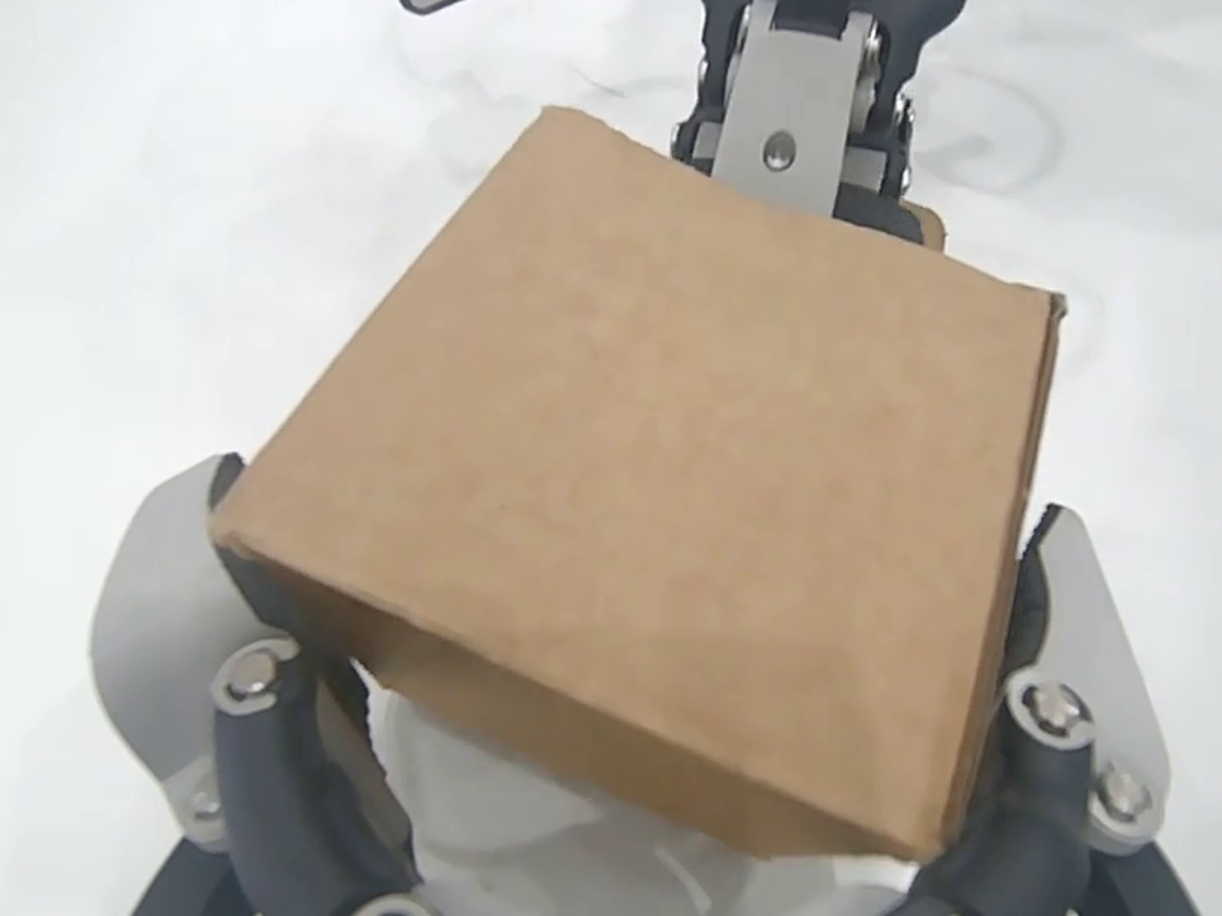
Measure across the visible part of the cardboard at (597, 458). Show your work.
True size ≈ 8.9 cm
Endpoints: (337, 359), (1006, 615)
Apparent size = √((1006 − 337)² + (615 − 359)²) = 716 px
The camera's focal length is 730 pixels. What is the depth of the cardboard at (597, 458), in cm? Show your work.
Distance from the camera = focal length × true size / apparent size = 730 × 8.9 / 716 = 9.1 cm
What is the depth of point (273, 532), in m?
0.080
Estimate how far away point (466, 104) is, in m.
0.241
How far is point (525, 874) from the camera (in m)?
0.132
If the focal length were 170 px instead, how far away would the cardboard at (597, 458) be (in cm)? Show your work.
Distance from the camera = focal length × true size / apparent size = 170 × 8.9 / 716 = 2.1 cm
